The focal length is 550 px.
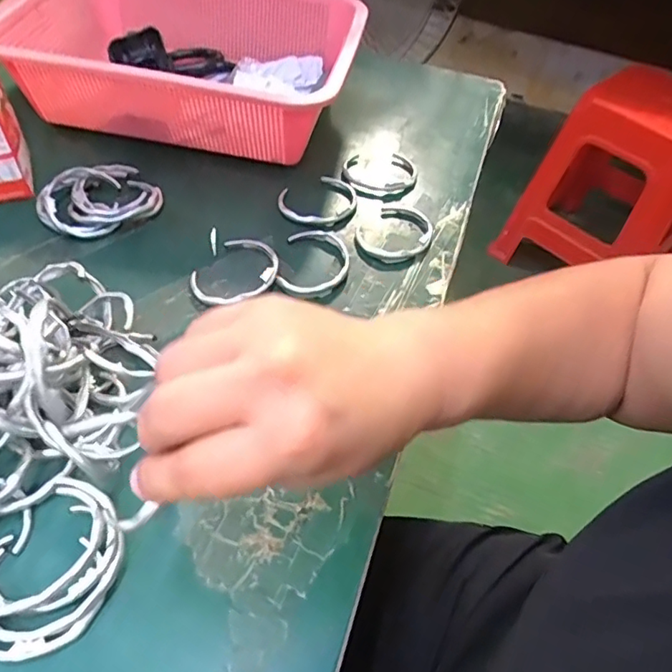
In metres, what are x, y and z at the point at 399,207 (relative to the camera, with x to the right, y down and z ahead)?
(0.053, -0.108, 0.462)

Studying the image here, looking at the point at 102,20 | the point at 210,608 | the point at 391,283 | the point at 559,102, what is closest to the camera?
the point at 210,608

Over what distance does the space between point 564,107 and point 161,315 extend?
207.8 cm

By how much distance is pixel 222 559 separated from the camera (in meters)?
0.278

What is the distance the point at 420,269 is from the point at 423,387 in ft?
0.701

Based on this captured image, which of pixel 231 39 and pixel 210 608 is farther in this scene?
pixel 231 39

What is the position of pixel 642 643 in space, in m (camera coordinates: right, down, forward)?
(0.095, 0.095, 0.169)

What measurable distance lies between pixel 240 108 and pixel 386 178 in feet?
0.449

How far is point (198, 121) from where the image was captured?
0.454 m

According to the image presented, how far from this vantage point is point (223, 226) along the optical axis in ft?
1.413

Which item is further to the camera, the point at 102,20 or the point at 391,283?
the point at 102,20

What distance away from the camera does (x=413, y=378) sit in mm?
218

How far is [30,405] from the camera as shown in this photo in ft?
0.847

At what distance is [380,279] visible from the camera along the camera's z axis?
0.412m

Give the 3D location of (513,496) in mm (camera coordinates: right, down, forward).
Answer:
(344, 311, 1063)

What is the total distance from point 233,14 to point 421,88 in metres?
0.217

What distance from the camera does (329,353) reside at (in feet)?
0.645

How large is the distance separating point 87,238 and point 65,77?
141mm

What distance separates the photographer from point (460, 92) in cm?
59.8

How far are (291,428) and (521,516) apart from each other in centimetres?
102.6

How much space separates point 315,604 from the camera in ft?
0.884

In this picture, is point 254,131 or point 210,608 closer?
point 210,608

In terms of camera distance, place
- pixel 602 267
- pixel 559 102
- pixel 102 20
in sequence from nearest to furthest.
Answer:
pixel 602 267 < pixel 102 20 < pixel 559 102
